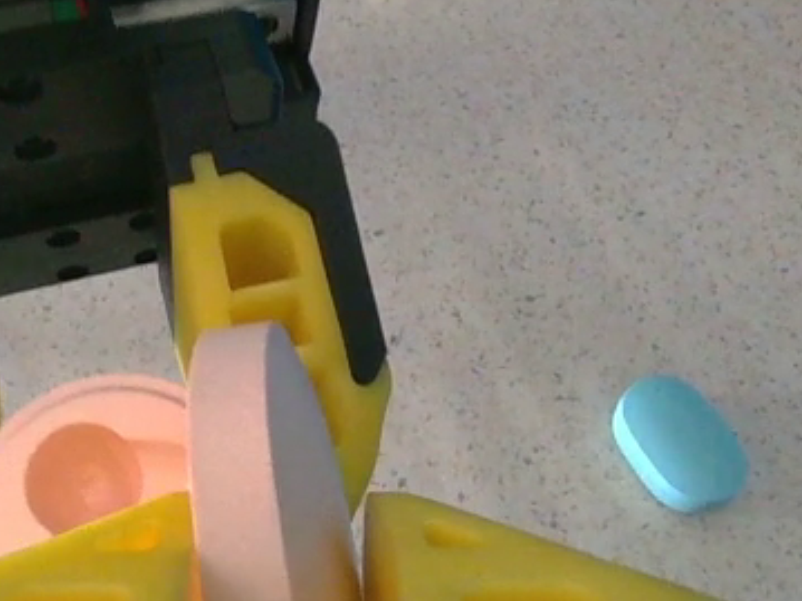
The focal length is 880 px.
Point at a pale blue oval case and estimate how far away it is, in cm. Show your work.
Pixel: (682, 447)
Endpoints: (640, 475), (719, 412)
Span in pixels = sqrt((719 - 640)^2 + (475 - 412)^2) = 101 px
Actual span: about 4.4 cm
Distance from the camera = focal length * actual span / span in pixels = 880 * 4.4 / 101 = 38.3 cm
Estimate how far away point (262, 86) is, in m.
0.128
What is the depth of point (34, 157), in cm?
14.4
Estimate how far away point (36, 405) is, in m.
0.113
